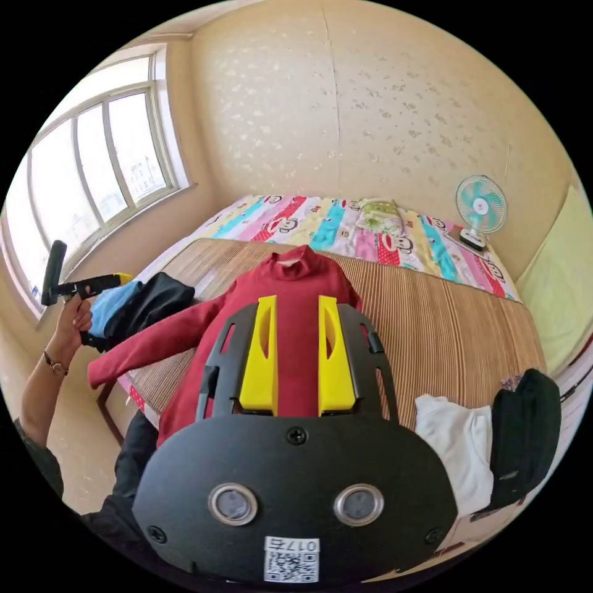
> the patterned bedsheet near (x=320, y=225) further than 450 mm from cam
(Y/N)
Y
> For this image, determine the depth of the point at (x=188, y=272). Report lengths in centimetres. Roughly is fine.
About 73 cm
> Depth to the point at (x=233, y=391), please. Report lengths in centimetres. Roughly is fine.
About 6 cm
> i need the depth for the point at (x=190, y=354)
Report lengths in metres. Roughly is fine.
About 0.45 m
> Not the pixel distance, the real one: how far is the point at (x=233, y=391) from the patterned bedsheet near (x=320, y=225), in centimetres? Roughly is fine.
About 98 cm
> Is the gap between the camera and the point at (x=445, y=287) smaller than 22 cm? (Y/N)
N
